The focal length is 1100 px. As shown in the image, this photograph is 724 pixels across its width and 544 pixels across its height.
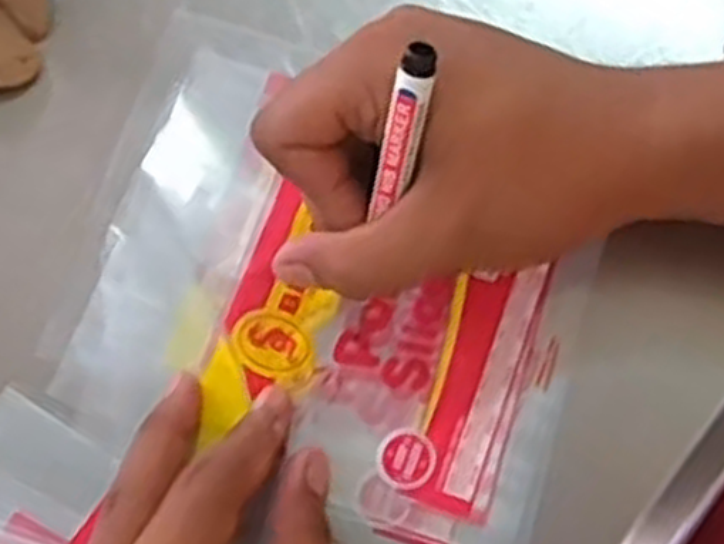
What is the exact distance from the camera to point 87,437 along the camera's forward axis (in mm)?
409

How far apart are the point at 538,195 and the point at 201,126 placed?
151mm

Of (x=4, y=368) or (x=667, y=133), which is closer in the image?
(x=667, y=133)

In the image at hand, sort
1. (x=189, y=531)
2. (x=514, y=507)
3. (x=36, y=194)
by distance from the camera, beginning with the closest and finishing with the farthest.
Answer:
(x=189, y=531) < (x=514, y=507) < (x=36, y=194)

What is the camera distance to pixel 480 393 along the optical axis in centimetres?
41.2

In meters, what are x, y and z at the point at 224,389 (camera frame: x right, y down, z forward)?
(-0.052, 0.044, 0.416)

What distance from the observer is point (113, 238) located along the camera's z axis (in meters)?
0.436

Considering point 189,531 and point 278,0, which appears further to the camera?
point 278,0

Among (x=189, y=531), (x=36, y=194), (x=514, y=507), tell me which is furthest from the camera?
(x=36, y=194)

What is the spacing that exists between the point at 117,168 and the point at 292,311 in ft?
0.303

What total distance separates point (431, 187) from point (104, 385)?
149mm

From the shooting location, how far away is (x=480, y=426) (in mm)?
408

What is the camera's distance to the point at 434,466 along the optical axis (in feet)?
1.328

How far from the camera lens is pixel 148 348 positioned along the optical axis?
42.0cm

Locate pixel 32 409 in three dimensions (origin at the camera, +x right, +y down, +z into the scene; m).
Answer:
(-0.122, 0.051, 0.416)

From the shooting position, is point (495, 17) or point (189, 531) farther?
point (495, 17)

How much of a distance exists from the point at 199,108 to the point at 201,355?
100 millimetres

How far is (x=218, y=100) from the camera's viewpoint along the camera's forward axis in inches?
17.54

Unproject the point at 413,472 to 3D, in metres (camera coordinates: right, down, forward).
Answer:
(0.019, 0.074, 0.405)

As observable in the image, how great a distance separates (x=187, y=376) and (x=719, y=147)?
20.5 centimetres

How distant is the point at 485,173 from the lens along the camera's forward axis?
35.5 centimetres

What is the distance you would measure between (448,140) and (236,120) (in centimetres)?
12.1

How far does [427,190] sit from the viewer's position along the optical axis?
358 millimetres
